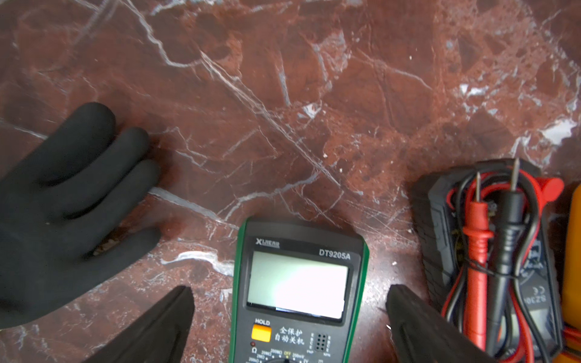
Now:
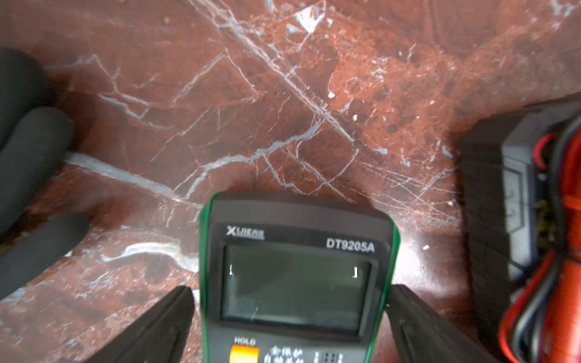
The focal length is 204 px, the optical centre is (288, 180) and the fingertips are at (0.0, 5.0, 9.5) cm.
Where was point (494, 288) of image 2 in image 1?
[439, 294]
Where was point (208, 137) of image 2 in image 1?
[243, 179]
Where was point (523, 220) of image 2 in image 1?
[446, 242]
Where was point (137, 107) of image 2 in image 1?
[199, 159]
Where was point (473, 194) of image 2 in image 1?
[420, 224]
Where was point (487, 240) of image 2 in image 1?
[430, 257]
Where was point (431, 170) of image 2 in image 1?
[394, 207]
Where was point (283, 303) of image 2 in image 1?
[290, 294]
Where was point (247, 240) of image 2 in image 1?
[268, 248]
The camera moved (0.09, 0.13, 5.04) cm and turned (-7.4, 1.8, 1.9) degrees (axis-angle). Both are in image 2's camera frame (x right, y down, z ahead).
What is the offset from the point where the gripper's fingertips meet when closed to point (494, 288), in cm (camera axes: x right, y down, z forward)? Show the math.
Match in image 1: (439, 294)
Lens distortion: small
With the camera's turn undone = (439, 294) rotated by (7.4, -1.8, -1.9) degrees = (424, 255)
Disparity in x = 424 - 494 = -70 px
Pixels from centre = 424 - 288 = 136 px
Depth = (focal length × move right - pixels from centre × move ahead) / disparity = (204 × 0.09 - 136 × 5.04) / (-70) = (18.36 - 685.44) / (-70) = -667.08 / (-70) = 9.5 cm
Right of the camera ≈ 9.6 cm
Down from the camera ≈ 4.7 cm
From the fingertips = (right, down, depth) - fingertips = (9.6, 4.7, 9.5) - (0.0, 5.0, 9.5) = (9.6, -0.3, 0.0) cm
Would closing now pinch that exact spot? no
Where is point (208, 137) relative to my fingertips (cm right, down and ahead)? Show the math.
Match in image 1: (243, 179)
Lens distortion: small
With the camera's turn undone = (243, 179) rotated by (7.4, -1.8, -1.9) degrees = (235, 154)
Disparity in x = 235 - 208 = 27 px
Pixels from centre = 235 - 288 = -53 px
Depth = (focal length × move right - pixels from centre × move ahead) / disparity = (204 × 0.09 - (-53) × 5.04) / 27 = (18.36 - (-267.12)) / 27 = 285.48 / 27 = 10.6 cm
Right of the camera = (x - centre x) × depth / focal length = (208 - 288) × 10.6 / 204 = -4.2 cm
Down from the camera = (y - centre y) × depth / focal length = (137 - 180) × 10.6 / 204 = -2.2 cm
From the fingertips = (right, down, depth) - fingertips = (-4.2, -2.2, 10.6) - (0.0, 5.0, 9.5) = (-4.2, -7.2, 1.1) cm
Would closing now pinch that exact spot? no
